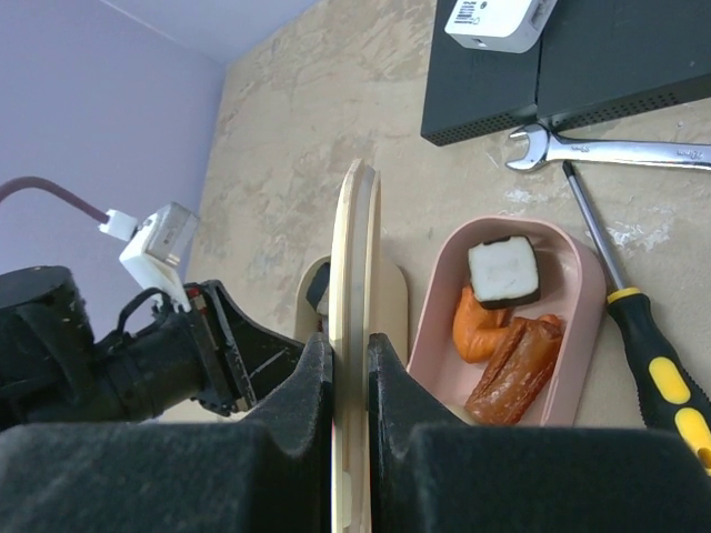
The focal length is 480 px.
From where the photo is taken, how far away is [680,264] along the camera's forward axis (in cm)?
25.4

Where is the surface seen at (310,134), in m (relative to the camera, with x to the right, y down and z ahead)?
(-0.052, -0.151, 0.557)

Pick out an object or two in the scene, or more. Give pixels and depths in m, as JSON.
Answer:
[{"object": "pink box", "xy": [573, 333], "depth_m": 0.257}, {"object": "cream lid", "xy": [354, 255], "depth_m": 0.120}, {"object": "yellow-and-black screwdriver", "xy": [657, 366], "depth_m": 0.232}, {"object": "silver wrench", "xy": [657, 150], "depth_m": 0.273}, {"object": "black box", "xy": [590, 67], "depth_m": 0.292}, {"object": "brown sausage", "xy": [518, 372], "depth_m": 0.283}]

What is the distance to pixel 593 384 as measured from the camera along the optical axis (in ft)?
0.893

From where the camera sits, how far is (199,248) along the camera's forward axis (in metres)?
0.724

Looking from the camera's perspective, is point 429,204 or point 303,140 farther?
point 303,140

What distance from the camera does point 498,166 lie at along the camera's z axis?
0.356m

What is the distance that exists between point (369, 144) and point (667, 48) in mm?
264

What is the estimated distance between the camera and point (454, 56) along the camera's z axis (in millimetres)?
378

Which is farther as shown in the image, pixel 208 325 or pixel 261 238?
pixel 261 238

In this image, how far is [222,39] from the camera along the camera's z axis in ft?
2.432

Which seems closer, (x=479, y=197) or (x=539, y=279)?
(x=539, y=279)

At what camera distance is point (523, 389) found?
0.922 feet

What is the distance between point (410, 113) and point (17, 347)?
34.7 cm

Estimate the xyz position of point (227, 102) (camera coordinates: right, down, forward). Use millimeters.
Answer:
(-203, -260, 767)

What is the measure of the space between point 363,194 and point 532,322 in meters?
0.199

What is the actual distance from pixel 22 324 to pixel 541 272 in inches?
11.79

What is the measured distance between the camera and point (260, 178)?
625mm
